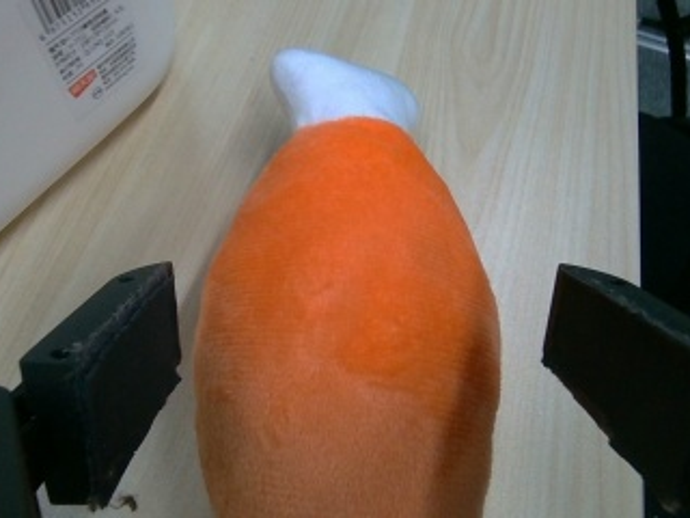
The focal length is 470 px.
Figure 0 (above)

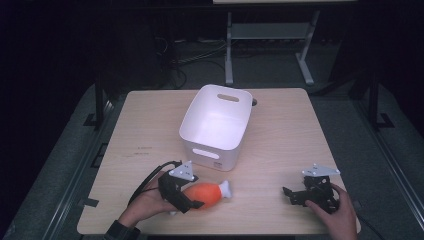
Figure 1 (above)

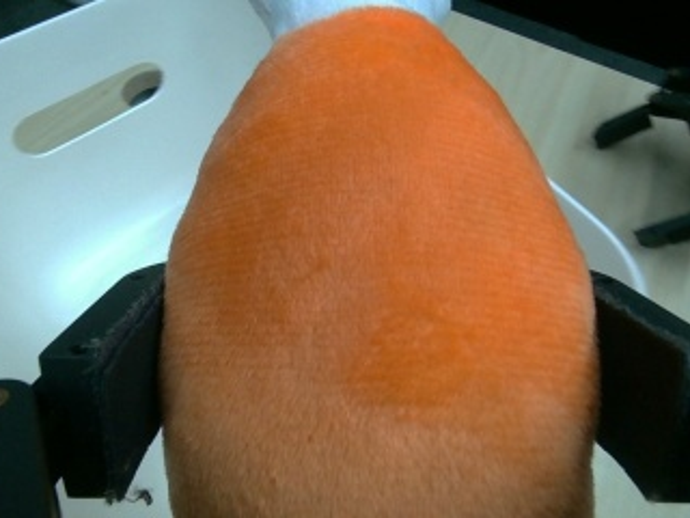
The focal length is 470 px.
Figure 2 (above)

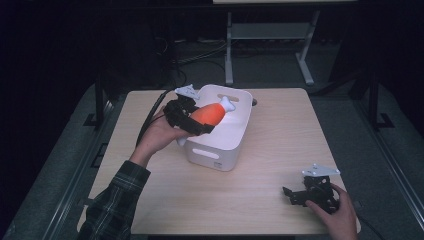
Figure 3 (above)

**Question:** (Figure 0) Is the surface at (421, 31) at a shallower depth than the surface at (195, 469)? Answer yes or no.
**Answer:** no

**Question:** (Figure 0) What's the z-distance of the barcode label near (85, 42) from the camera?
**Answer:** 12cm

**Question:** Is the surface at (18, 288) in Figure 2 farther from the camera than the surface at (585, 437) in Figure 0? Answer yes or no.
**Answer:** yes

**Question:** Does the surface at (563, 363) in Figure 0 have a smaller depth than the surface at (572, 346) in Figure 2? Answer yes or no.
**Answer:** no

